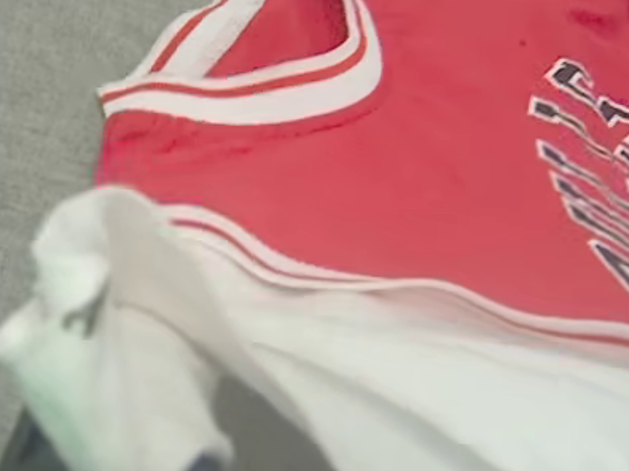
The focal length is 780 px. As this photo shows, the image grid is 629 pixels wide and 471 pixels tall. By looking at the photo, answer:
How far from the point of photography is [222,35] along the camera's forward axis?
0.28 m

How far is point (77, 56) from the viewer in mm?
251

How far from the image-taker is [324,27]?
0.31 metres

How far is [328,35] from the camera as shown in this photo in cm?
30.5

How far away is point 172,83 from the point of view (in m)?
0.26

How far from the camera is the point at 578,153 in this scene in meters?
0.32

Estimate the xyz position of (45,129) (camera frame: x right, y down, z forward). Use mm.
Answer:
(-81, -33, 228)

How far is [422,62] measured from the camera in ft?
1.05

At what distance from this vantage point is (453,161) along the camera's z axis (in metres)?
0.29

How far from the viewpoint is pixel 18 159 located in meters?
0.22
